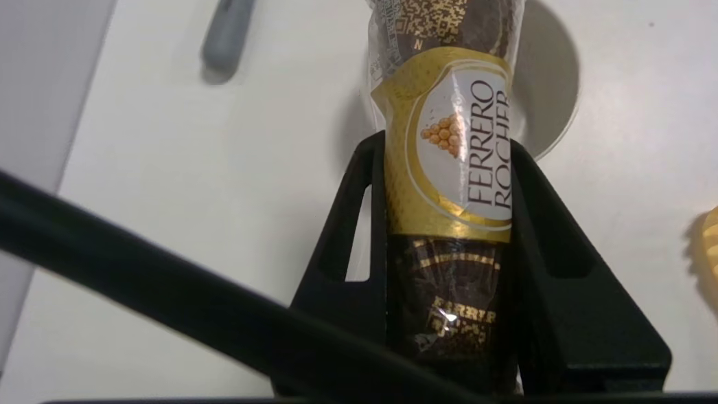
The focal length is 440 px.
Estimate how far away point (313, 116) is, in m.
0.29
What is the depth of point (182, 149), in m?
0.30
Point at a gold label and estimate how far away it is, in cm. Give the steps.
Position in the image: (441, 99)
Edges: (442, 47), (442, 236)
Apparent size = 236 − 47 = 189 px
Physical size ≈ 4.0 cm
Depth = focal length × physical size ÷ apparent size = 440 × 4.0 ÷ 189 = 9.3 cm
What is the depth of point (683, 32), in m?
0.28
